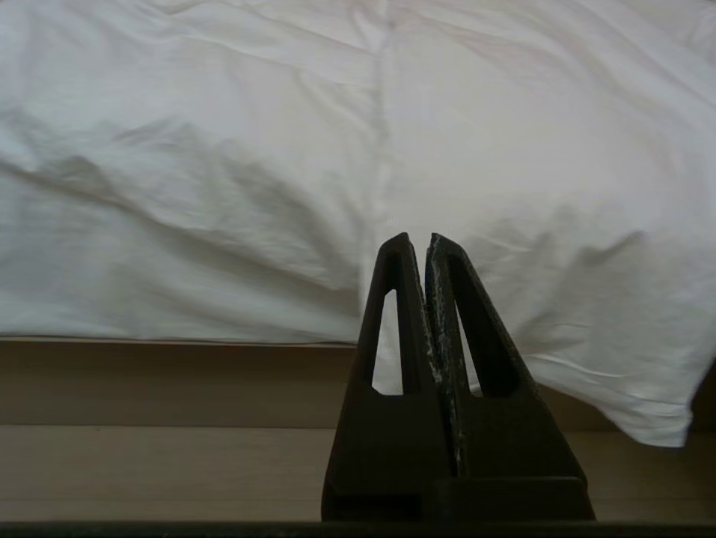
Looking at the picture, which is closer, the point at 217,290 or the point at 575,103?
the point at 575,103

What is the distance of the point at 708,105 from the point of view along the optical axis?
0.42 meters

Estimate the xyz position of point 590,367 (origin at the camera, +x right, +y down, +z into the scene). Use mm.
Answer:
(211, 89, 426)

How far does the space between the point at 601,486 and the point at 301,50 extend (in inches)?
31.39

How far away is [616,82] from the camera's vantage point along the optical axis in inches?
17.62

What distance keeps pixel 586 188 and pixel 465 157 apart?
96mm

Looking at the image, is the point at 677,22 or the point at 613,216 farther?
the point at 677,22

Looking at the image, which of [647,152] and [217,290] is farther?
[217,290]

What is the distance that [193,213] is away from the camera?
465 mm

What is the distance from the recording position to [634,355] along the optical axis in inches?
15.81

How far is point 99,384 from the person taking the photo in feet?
2.51

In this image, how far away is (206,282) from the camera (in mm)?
549

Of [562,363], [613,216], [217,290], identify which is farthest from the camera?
[217,290]

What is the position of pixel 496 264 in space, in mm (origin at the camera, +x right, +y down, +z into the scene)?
(110, -4, 379)

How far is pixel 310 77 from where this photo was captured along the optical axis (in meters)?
0.48

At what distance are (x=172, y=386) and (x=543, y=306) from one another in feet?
1.96

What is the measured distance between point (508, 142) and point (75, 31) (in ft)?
1.58

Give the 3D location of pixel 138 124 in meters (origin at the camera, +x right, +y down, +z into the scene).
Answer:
(-0.199, -0.131, 0.452)

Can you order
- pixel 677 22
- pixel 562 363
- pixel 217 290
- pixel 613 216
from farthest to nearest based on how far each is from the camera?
pixel 677 22
pixel 217 290
pixel 562 363
pixel 613 216

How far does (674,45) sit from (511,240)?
0.33 metres

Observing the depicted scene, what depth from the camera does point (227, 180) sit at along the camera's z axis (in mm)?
450

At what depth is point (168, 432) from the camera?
2.760 feet

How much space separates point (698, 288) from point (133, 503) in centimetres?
80.8
